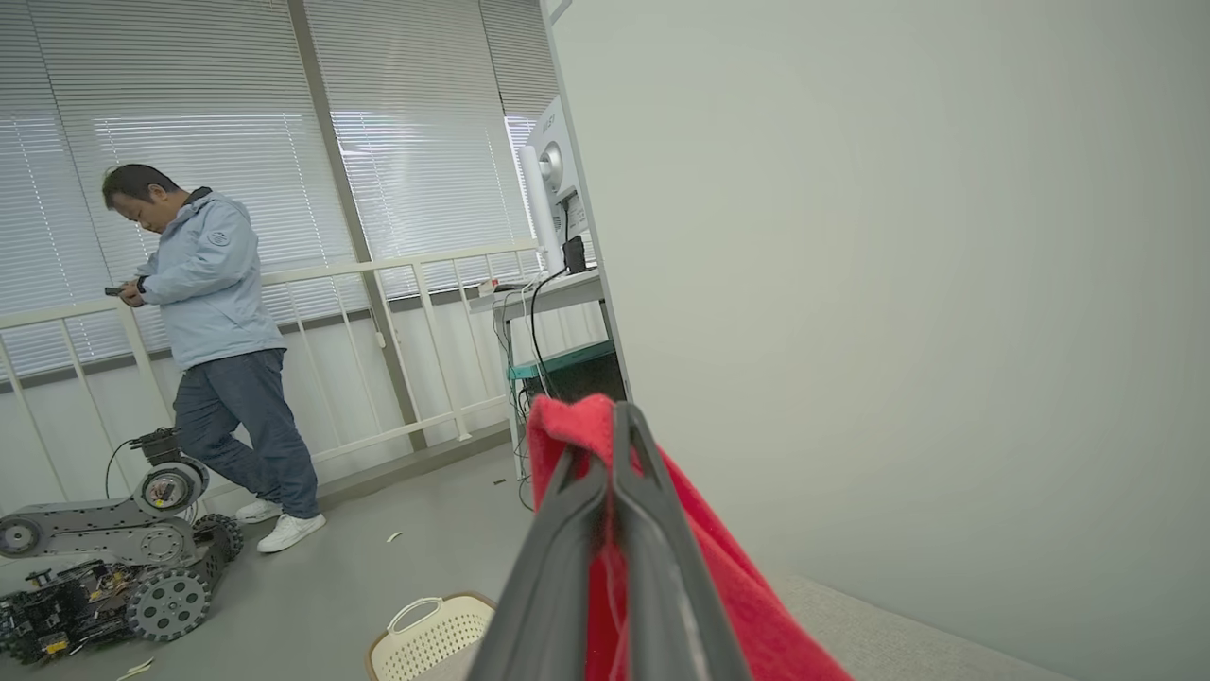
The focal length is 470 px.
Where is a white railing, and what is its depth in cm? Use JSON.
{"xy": [313, 272], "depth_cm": 215.3}
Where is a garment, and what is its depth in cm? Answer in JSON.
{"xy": [229, 391], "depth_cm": 163.1}
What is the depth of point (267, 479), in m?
1.78
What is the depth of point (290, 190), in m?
2.14
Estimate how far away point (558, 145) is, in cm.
118.1
